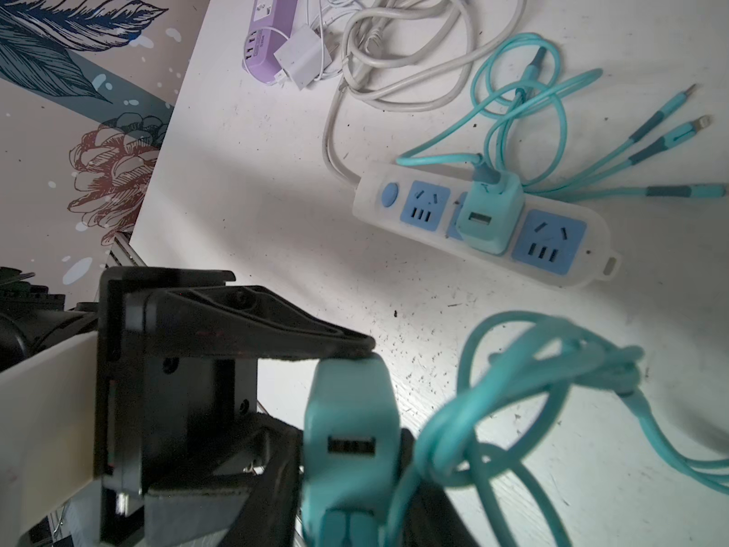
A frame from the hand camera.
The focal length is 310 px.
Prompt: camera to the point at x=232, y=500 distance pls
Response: Close to 10.4 cm.

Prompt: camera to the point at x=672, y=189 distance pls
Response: Close to 20.0 cm.

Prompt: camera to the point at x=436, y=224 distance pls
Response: Close to 24.6 cm.

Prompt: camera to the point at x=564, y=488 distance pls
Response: Close to 21.4 cm.

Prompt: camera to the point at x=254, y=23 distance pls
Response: Close to 39.6 cm.

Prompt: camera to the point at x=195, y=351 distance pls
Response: Close to 10.7 cm.

